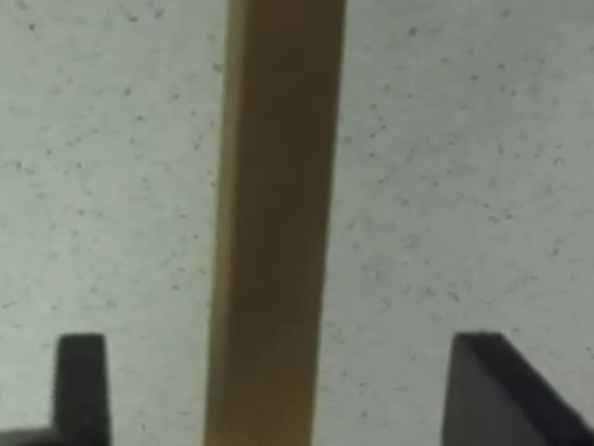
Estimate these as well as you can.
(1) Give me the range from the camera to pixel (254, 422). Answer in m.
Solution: 0.141
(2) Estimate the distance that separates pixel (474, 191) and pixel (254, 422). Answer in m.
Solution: 0.215
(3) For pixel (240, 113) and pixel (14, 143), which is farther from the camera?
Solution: pixel (14, 143)
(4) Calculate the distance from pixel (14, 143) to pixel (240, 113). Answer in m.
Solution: 0.165
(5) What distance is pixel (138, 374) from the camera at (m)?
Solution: 0.353
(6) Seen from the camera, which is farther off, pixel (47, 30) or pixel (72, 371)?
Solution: pixel (47, 30)
